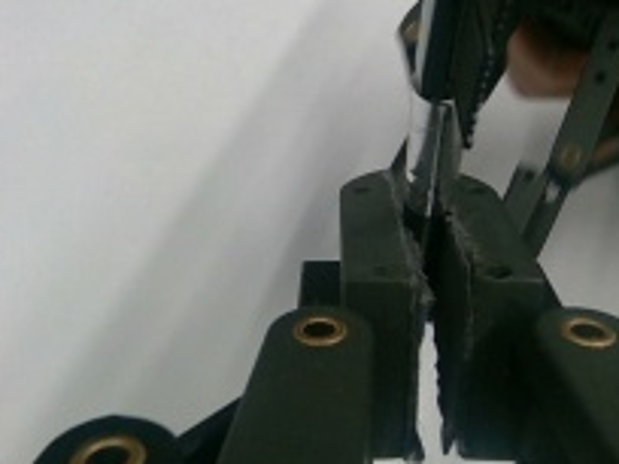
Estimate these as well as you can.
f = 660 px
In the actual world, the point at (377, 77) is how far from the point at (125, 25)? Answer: 14 cm
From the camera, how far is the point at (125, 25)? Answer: 36 cm
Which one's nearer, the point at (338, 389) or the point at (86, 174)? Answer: the point at (338, 389)
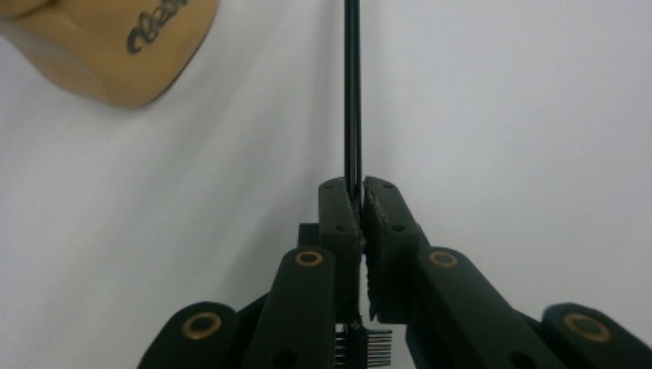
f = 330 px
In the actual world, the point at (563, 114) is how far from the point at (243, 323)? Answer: 15 cm
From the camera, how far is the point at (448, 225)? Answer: 14 cm
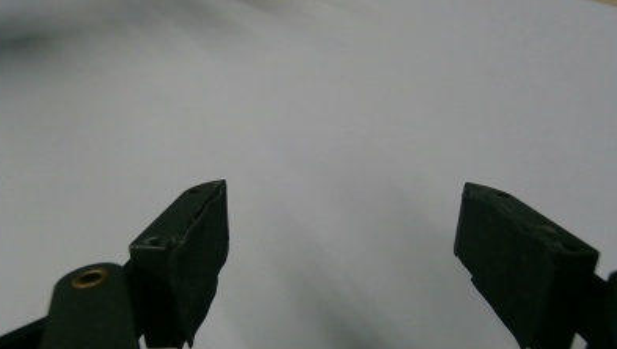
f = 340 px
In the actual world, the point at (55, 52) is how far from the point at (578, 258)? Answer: 42 cm
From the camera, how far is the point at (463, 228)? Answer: 10 cm
